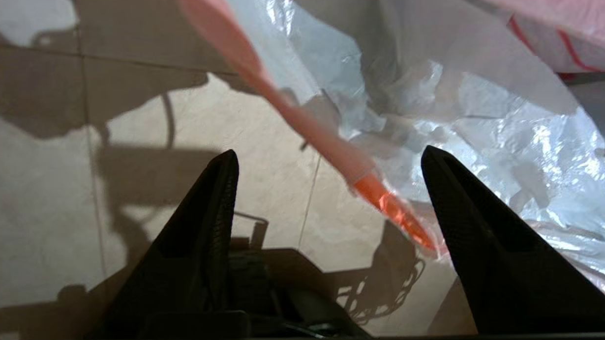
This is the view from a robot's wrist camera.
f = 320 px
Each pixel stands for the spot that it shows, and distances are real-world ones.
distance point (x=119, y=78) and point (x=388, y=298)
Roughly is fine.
Roughly 28 inches
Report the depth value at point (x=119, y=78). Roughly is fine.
Roughly 14 inches
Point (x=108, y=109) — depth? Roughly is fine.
Roughly 14 inches
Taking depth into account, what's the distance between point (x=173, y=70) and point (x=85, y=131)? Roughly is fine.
Roughly 5 inches
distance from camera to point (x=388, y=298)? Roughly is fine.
Roughly 30 inches
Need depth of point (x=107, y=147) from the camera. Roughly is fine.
Roughly 15 inches
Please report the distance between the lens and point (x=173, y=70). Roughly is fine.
Roughly 15 inches
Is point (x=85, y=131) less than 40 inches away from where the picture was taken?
Yes
